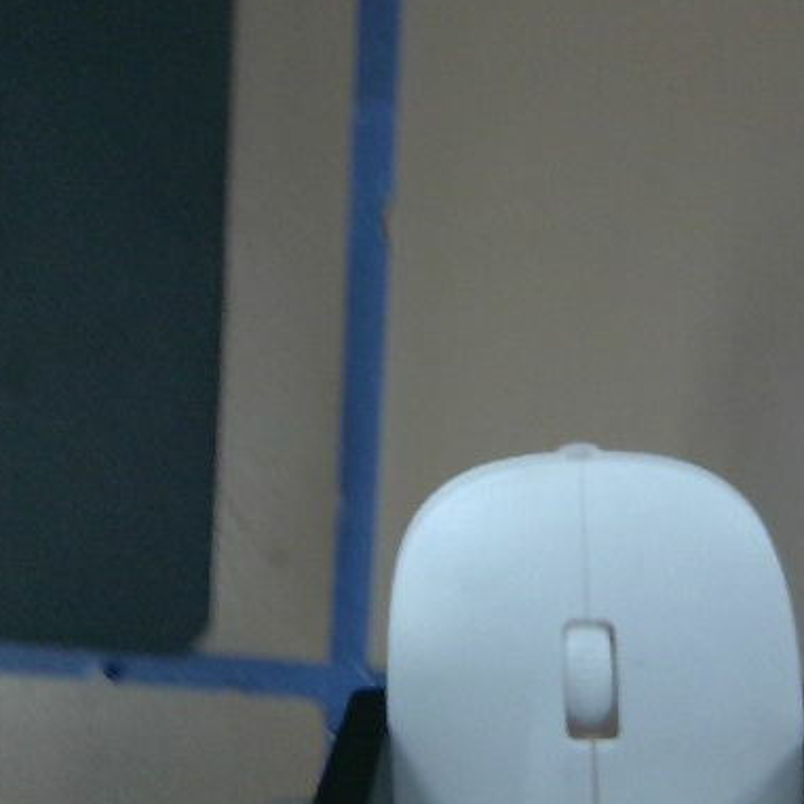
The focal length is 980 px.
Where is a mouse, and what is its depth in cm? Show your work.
Location: (596, 686)
Edge pixels: (389, 666), (798, 666)
Size in the image = 798 - 389 = 409 px
True size ~ 5.8 cm
Depth = focal length * true size / size in the image = 980 * 5.8 / 409 = 13.9 cm
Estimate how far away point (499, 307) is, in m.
0.228
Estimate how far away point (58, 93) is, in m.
0.214
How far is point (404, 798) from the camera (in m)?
0.139
